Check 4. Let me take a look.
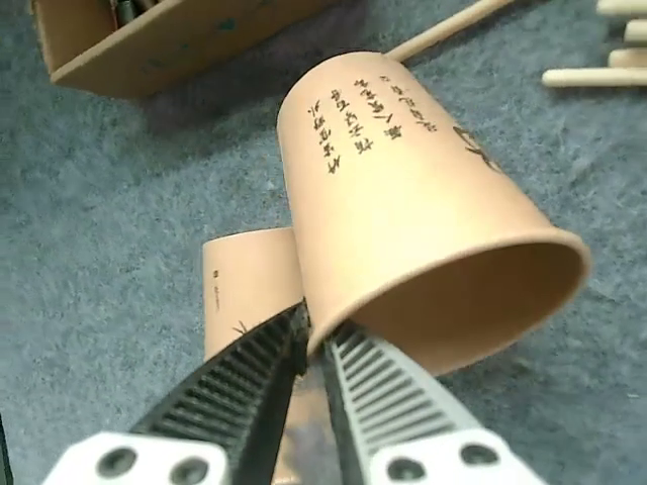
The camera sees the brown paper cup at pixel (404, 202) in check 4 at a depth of 10.6 centimetres.
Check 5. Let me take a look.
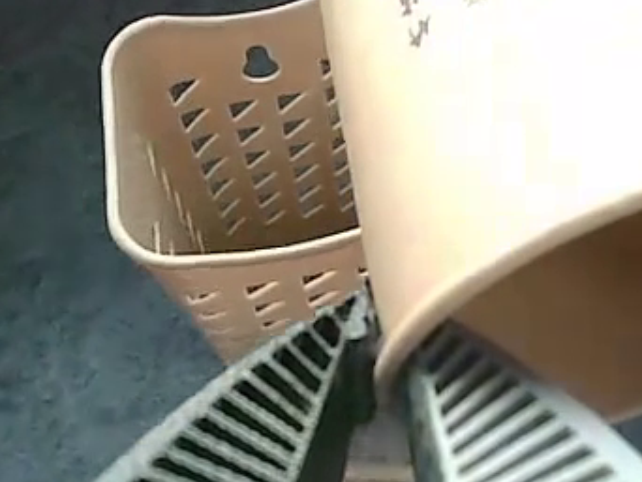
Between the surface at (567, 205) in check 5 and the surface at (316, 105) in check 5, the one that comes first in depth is the surface at (567, 205) in check 5.
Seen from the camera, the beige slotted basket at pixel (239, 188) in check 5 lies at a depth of 32.4 centimetres.
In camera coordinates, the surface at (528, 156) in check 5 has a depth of 10.0 centimetres.
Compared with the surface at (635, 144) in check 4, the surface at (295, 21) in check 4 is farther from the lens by 5.7 centimetres.
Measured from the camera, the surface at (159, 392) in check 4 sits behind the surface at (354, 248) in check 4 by 17.0 centimetres.
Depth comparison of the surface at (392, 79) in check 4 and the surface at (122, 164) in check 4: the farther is the surface at (122, 164) in check 4.
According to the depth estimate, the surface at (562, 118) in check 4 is 16.1 centimetres from the camera.
